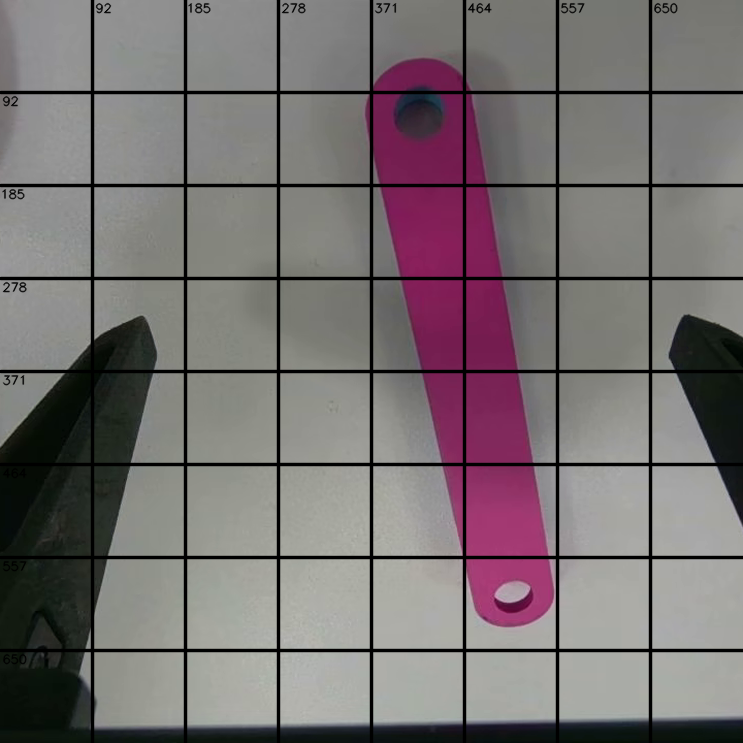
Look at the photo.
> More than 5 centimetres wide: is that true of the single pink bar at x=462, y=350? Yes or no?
No
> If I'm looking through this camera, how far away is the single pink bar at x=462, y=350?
14.1 centimetres
